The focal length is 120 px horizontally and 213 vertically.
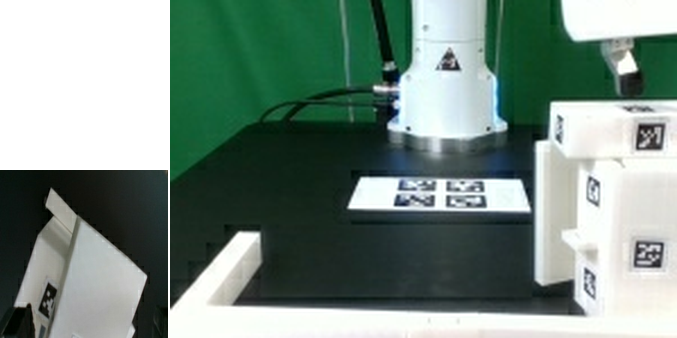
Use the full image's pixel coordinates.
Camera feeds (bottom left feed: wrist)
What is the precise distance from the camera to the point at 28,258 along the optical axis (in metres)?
0.242

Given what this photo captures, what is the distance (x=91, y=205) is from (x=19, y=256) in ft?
0.519

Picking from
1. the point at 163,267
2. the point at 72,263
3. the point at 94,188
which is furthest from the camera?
the point at 163,267

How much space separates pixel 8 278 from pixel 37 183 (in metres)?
0.123

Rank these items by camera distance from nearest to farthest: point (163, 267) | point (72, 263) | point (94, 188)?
point (72, 263), point (94, 188), point (163, 267)

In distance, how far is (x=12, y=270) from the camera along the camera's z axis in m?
0.241

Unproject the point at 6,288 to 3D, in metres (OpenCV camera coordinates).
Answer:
(-0.162, 0.042, 0.244)

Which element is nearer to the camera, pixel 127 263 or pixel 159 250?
pixel 127 263

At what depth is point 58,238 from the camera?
0.142m

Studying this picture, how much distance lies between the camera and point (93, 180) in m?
0.239

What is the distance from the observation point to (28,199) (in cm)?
22.8

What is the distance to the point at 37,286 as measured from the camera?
0.373 ft

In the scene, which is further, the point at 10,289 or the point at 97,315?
the point at 10,289

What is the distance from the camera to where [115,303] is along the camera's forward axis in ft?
0.300

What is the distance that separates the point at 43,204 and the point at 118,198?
154 mm

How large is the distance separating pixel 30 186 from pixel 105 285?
0.200 metres

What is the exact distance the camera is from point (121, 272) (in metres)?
0.089

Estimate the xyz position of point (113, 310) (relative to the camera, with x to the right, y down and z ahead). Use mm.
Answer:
(22, 25, 92)

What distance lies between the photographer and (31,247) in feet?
0.787

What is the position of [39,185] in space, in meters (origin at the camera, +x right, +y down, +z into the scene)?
(-0.088, -0.072, 0.227)

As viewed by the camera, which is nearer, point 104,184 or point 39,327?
point 39,327

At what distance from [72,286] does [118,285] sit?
0.035 meters

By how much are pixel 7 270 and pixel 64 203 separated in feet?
0.466
